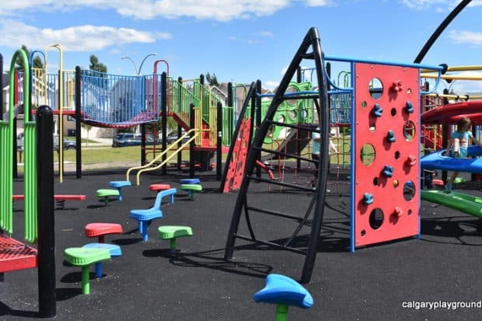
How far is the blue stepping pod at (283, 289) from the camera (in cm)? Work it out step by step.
Endpoints: (254, 294), (313, 302)
True size: about 37.9 cm
Size in pixels = sqrt((313 - 254)^2 + (302 - 294)^2) = 60 px
Focal length: about 520 px
Depth = focal length * true size / size in pixels = 520 * 37.9 / 60 = 328.5 cm
